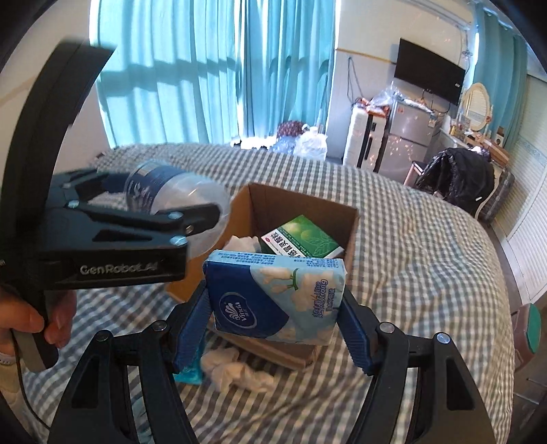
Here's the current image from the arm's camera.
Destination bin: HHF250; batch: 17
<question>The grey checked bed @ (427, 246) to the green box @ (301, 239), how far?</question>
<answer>322 millimetres.</answer>
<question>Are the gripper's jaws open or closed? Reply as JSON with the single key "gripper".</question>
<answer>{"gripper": "closed"}</answer>
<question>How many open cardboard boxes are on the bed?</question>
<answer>Just one</answer>
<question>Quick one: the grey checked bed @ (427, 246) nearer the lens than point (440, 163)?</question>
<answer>Yes.</answer>
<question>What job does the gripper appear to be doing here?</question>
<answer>It seems to be moving a blue and white packet into or out of a cardboard box on the bed.</answer>
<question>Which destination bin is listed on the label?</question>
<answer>Bin HHF250</answer>
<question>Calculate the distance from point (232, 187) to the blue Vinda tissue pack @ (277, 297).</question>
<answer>423 millimetres.</answer>
